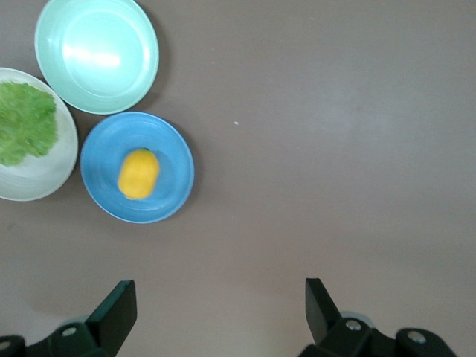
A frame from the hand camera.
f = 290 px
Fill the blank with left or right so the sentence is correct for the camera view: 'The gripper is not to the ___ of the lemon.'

Left.

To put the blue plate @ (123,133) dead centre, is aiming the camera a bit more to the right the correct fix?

No.

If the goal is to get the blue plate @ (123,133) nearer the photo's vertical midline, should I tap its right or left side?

Left.

